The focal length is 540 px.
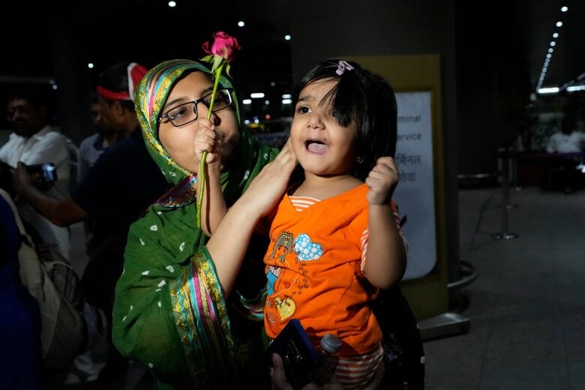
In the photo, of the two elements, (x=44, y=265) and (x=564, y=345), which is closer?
(x=44, y=265)

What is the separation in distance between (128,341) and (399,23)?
128 inches

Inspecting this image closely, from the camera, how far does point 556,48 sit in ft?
61.0

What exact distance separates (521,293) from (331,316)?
4.29m

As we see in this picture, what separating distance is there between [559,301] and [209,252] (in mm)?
4370

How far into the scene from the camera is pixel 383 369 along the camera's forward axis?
128 cm

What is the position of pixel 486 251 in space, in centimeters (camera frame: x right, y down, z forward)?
(233, 68, 648)

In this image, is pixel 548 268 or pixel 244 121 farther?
pixel 548 268

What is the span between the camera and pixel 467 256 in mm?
6336

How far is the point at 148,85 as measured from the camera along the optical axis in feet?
4.58

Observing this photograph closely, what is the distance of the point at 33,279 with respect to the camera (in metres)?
2.49

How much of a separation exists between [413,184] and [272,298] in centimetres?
272

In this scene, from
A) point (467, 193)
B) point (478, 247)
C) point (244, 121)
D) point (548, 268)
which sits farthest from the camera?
point (467, 193)

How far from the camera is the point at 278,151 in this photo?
5.27 feet

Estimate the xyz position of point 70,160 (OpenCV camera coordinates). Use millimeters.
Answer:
(-1804, -278, 4395)

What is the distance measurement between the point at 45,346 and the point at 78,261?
4.77m

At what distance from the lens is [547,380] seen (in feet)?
11.0

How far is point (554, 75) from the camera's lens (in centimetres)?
3033

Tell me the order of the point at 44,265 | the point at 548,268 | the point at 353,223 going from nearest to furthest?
the point at 353,223
the point at 44,265
the point at 548,268

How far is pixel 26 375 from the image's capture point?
223cm

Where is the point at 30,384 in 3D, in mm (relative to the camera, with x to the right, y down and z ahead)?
(-1087, 785, 2238)

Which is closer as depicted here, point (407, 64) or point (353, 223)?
point (353, 223)

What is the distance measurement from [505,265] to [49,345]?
4.81m
